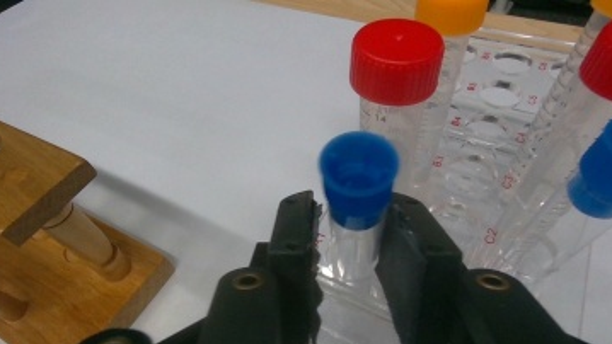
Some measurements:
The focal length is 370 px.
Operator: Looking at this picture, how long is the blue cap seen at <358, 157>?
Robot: Approximately 2.0 centimetres.
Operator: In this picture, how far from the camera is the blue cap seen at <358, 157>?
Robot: Looks like 7.2 centimetres.
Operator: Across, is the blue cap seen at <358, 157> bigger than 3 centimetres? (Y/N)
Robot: N
